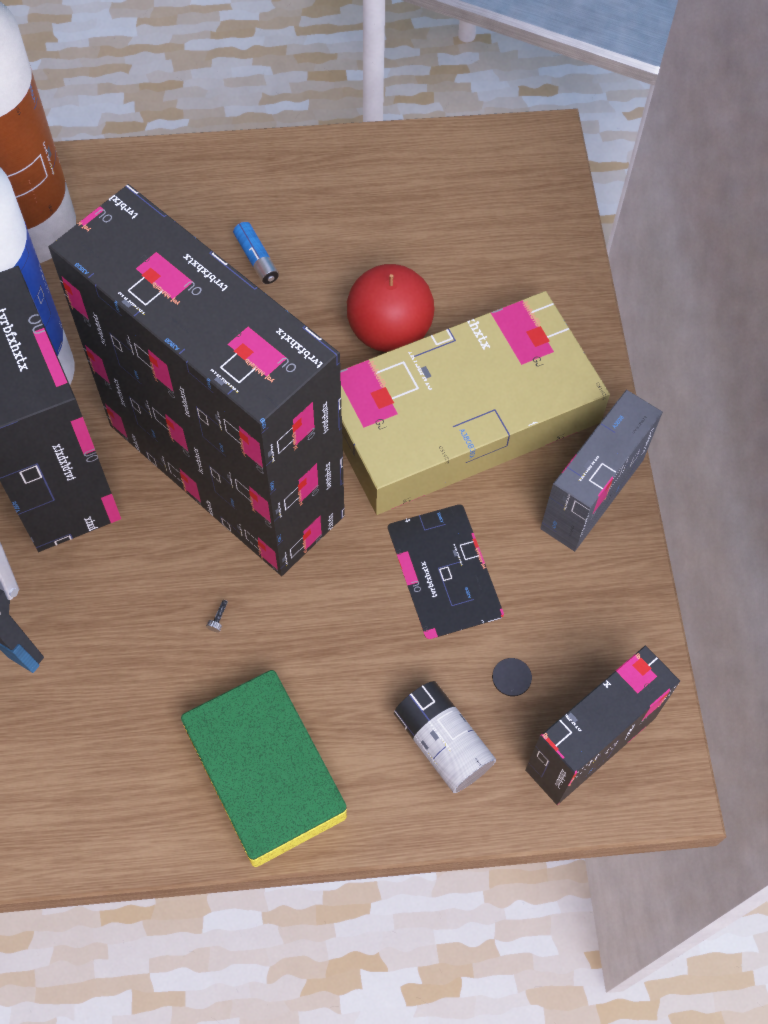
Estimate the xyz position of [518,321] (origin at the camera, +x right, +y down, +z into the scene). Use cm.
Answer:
(9.3, -13.1, 92.0)

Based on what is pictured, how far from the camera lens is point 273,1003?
5.072 feet

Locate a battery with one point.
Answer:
(256, 253)

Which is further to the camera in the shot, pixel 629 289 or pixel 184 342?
pixel 629 289

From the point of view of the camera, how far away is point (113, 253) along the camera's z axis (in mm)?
740

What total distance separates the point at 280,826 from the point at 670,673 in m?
0.244

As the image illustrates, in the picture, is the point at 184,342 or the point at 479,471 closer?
the point at 184,342

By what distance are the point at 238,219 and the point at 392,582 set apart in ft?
1.038

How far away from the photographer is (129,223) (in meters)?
0.749

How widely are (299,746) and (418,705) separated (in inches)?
2.98

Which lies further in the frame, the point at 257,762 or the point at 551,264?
the point at 551,264

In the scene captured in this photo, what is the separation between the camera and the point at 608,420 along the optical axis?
85.5 cm

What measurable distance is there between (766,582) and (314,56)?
1.556 m

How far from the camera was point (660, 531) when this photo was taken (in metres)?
0.897

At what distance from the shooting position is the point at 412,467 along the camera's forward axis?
87.0 centimetres

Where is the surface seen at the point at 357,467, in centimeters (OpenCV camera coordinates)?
(-1.8, -3.0, 89.6)

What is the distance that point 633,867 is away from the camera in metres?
1.357

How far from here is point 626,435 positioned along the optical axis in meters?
0.850
